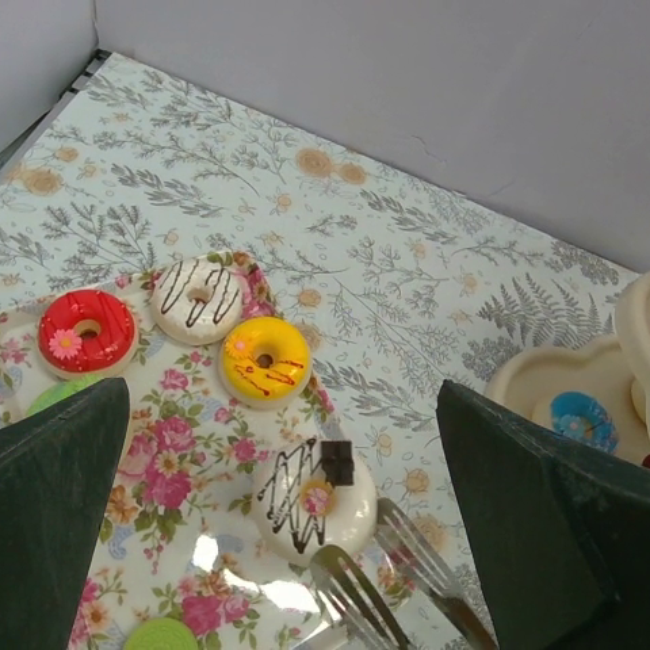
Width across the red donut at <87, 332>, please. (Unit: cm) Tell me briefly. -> Close to 6.4 cm.
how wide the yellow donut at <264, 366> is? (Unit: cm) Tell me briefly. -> Approximately 6.5 cm.
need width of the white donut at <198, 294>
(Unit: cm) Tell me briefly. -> Maybe 6.7 cm.
